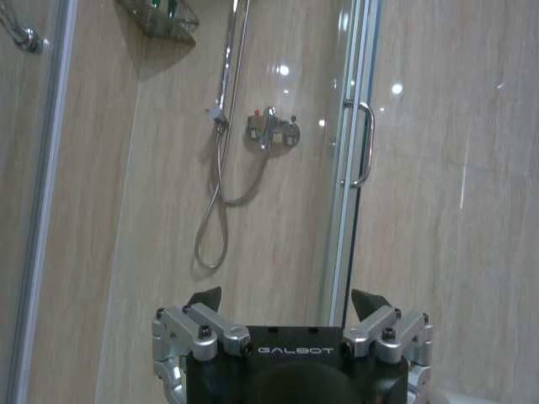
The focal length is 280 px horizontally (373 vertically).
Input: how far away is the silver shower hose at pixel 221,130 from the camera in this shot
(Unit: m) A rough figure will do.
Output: I'd estimate 1.04 m.
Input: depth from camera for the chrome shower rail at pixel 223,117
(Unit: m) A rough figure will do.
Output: Maybe 1.00 m.
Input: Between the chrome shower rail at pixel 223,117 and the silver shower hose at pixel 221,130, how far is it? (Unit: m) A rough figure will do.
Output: Straight line: 0.05 m.
